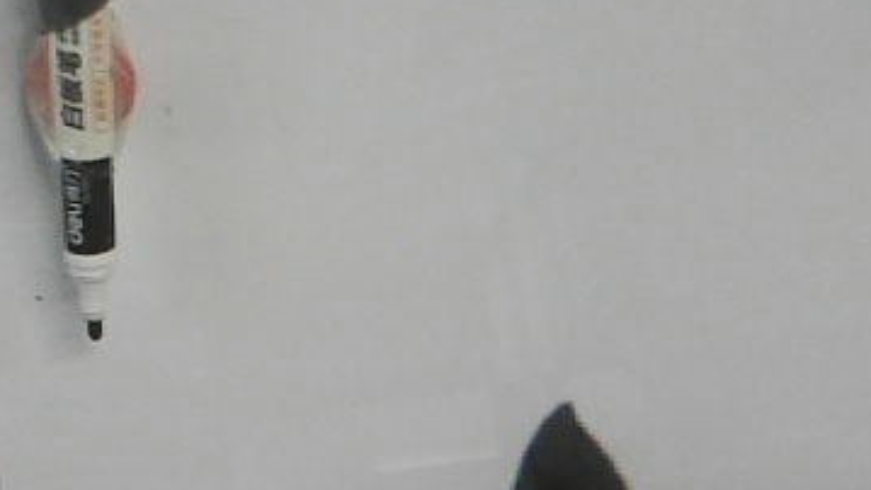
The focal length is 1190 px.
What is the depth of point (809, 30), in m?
0.356
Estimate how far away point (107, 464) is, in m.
0.385
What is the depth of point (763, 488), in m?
0.426
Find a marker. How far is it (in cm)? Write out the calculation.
Position in the image: (76, 73)
Opposite edges: (27, 84), (134, 81)
Apparent span = sqrt((134 - 27)^2 + (84 - 81)^2) = 107 px
True span ≈ 2.8 cm
Depth = focal length * true span / apparent span = 1190 * 2.8 / 107 = 31.1 cm
